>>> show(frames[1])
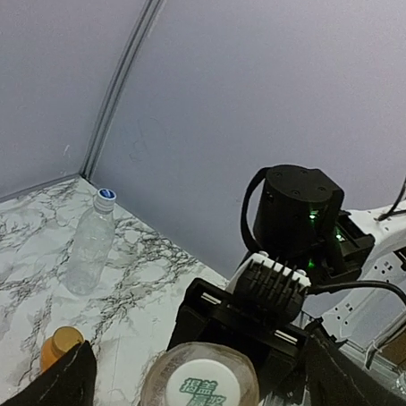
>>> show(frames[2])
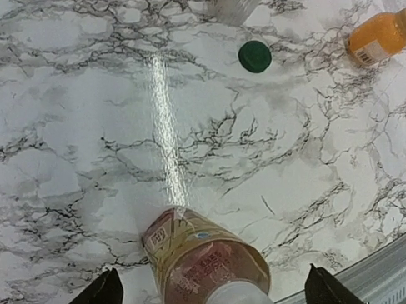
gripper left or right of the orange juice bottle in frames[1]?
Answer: right
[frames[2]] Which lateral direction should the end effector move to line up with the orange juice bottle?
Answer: right
